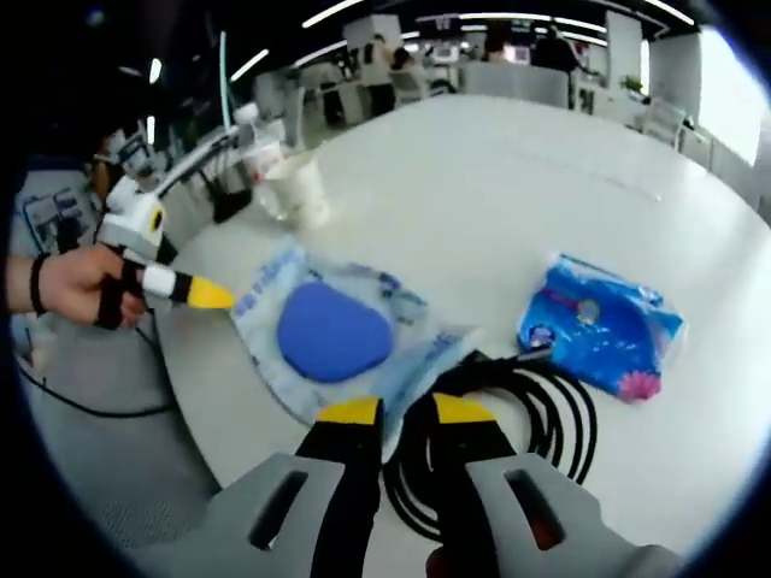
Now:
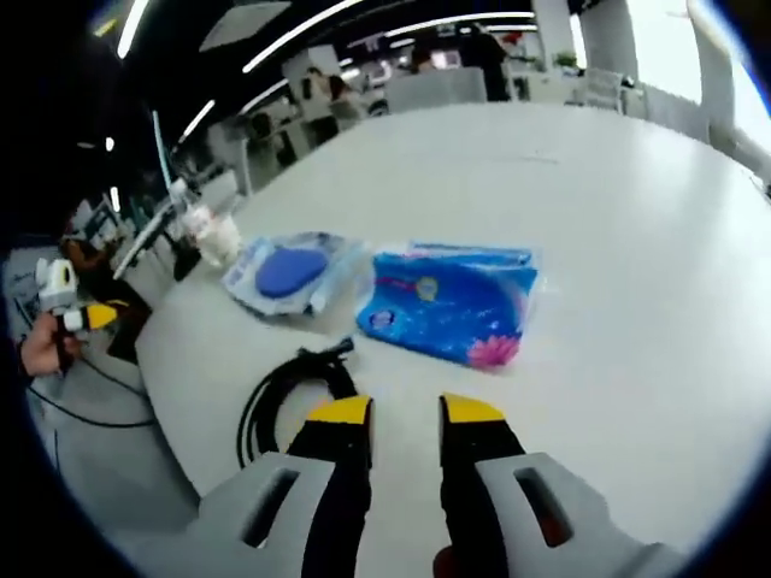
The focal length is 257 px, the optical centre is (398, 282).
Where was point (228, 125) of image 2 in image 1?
[279, 76]
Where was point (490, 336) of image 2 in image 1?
[635, 371]
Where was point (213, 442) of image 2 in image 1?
hidden
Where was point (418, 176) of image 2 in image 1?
[533, 172]
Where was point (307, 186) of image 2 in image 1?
[392, 148]
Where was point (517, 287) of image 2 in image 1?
[661, 327]
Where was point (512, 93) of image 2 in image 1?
[576, 103]
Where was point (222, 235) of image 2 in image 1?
[300, 180]
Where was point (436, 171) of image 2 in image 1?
[550, 173]
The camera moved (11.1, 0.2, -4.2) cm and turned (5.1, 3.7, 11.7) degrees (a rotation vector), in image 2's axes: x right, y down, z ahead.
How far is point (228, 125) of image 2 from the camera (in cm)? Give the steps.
Same point in image 1: (279, 76)
Lens distortion: too large to triangulate
Depth by eye ≈ 327.3 cm
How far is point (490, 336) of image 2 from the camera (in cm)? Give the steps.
Same point in image 1: (635, 371)
Lens distortion: too large to triangulate
Depth by eye ≈ 16.5 cm
